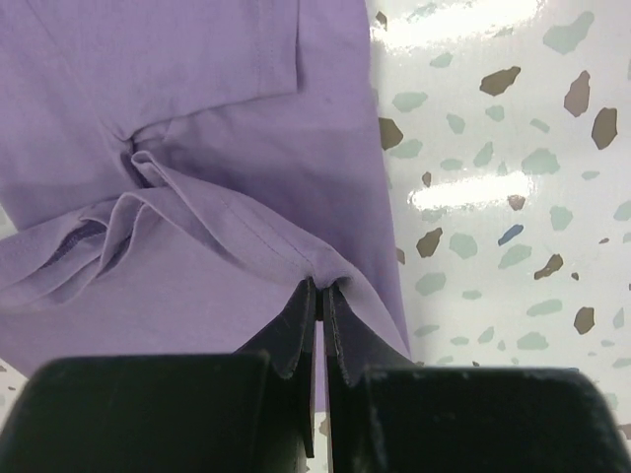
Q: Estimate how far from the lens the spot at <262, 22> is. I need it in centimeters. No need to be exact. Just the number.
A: 18
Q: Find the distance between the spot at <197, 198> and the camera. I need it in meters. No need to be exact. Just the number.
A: 0.17
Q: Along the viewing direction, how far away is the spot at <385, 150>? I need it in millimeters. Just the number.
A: 210
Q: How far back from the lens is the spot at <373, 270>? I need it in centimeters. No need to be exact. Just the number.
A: 23
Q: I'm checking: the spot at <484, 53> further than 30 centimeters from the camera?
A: No.
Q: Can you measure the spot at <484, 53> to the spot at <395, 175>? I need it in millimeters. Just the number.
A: 73
